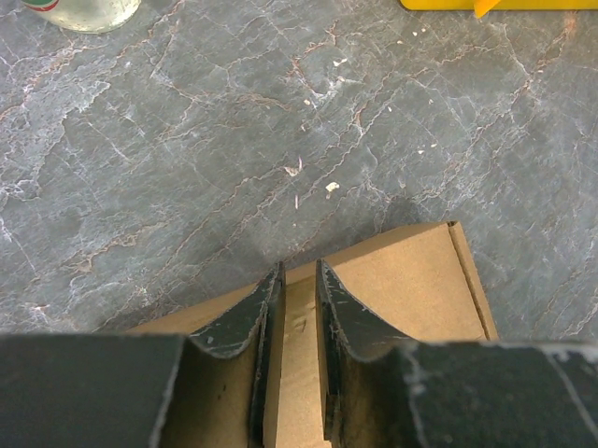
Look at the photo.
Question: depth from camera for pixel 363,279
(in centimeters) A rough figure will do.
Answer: 16 centimetres

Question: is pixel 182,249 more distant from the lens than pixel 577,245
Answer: no

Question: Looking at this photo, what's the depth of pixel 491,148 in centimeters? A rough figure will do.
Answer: 25 centimetres

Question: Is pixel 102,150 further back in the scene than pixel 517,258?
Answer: no

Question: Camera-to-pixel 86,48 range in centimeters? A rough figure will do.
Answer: 18 centimetres

